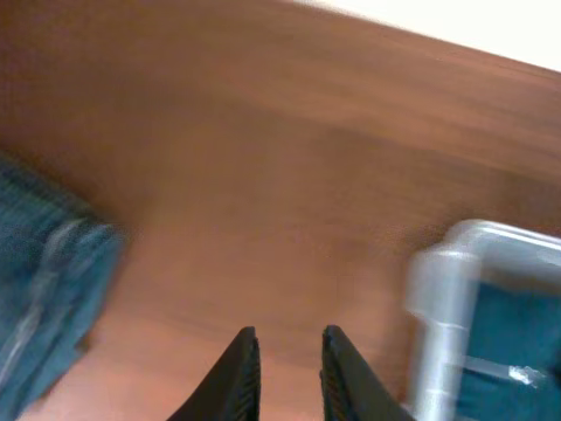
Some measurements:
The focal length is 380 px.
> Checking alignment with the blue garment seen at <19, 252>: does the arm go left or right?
The answer is left.
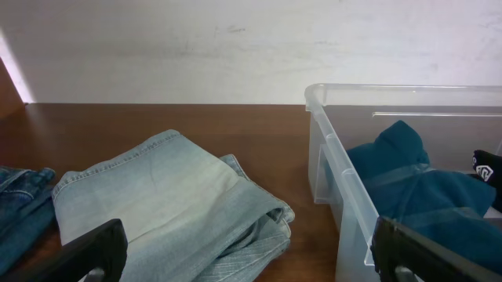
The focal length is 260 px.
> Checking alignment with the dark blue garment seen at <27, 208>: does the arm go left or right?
The answer is left.
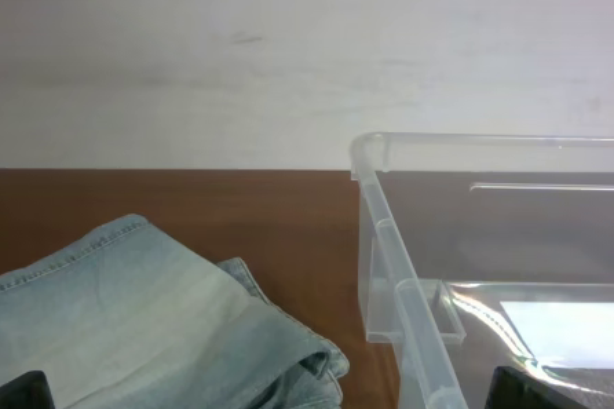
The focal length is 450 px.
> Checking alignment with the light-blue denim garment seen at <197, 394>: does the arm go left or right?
The answer is left.
